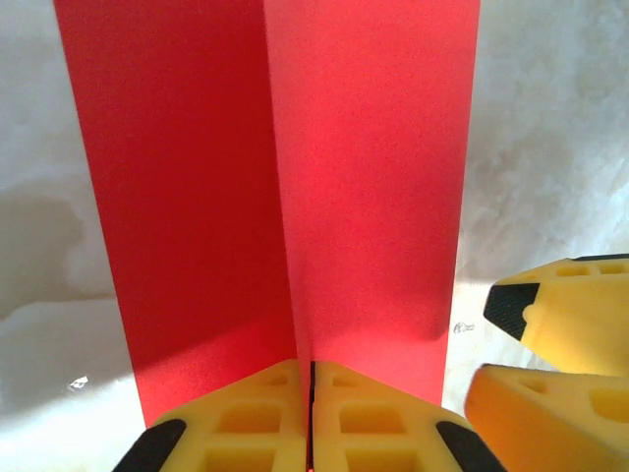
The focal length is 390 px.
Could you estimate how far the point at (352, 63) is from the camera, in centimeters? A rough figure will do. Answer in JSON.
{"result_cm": 10}
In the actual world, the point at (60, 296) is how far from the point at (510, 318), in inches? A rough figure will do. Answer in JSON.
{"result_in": 6}
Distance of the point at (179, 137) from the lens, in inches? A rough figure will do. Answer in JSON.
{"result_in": 3}
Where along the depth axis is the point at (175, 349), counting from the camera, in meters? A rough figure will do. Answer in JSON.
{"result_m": 0.10}
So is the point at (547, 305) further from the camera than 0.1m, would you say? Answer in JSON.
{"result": true}
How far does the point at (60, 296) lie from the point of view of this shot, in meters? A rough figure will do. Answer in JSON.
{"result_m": 0.08}
